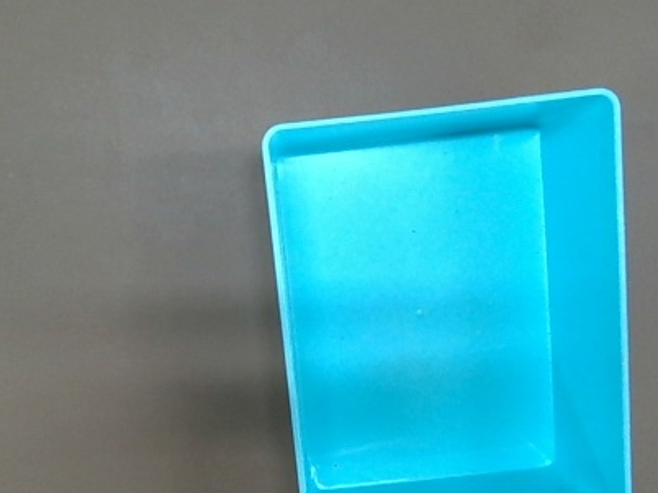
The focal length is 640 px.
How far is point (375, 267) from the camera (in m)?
0.540
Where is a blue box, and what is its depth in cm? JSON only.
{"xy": [590, 305], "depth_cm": 48.1}
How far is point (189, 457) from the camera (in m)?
0.563
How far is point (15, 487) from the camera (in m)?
0.568
